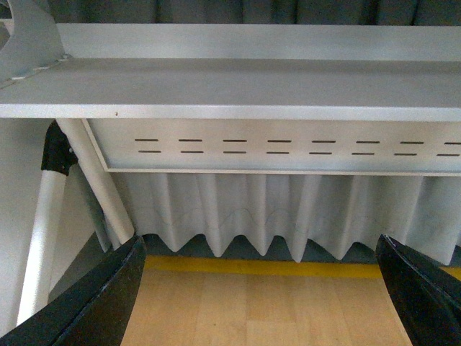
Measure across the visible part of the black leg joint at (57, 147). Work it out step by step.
Real span ≈ 4.9 cm
Edge pixels: (44, 145), (72, 150)
Apparent span = √((72 − 44)² + (150 − 145)²) = 28 px
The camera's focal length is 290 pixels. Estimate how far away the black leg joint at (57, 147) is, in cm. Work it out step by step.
Depth = focal length × real span ÷ apparent span = 290 × 4.9 ÷ 28 = 50.8 cm
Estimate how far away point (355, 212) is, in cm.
72.5
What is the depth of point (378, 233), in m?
0.72
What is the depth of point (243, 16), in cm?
50.2
